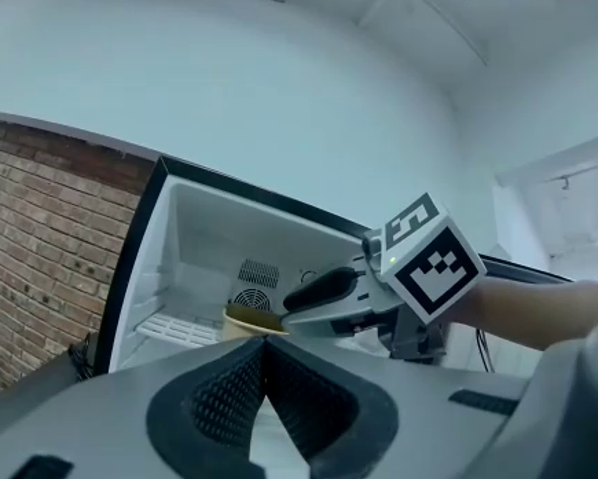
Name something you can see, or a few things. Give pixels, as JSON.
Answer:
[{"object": "container", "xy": [253, 321]}]

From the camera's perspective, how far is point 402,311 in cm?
15.9

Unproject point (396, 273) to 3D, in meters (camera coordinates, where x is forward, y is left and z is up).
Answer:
(0.147, -0.071, -0.024)

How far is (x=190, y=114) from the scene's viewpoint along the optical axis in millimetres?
618

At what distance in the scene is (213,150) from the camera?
25.36 inches

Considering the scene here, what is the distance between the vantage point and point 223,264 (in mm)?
420

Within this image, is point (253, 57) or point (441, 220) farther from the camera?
point (253, 57)

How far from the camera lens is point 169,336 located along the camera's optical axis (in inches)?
9.10

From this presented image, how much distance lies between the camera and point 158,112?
0.567m

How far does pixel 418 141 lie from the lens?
1.177m

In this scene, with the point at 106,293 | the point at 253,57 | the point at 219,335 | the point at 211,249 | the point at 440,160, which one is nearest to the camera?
the point at 219,335

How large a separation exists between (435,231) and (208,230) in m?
0.336

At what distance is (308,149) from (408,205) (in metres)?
0.702

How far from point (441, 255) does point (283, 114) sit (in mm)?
844

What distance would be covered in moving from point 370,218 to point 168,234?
81.8 centimetres

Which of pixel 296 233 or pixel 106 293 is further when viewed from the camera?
pixel 106 293

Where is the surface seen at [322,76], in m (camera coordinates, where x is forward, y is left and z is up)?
(0.916, -0.151, 0.830)

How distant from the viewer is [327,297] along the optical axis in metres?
0.247
